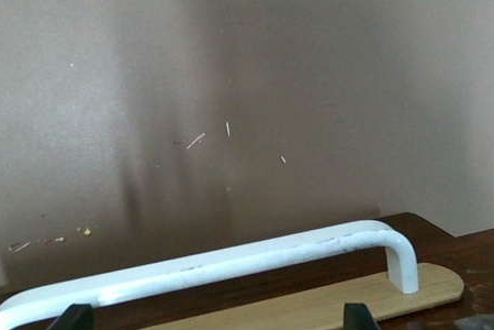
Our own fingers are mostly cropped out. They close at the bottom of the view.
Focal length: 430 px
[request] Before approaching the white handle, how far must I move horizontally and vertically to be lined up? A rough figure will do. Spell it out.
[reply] Four centimetres to the left, then one centimetre up.
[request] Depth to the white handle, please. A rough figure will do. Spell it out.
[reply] Seventeen centimetres.
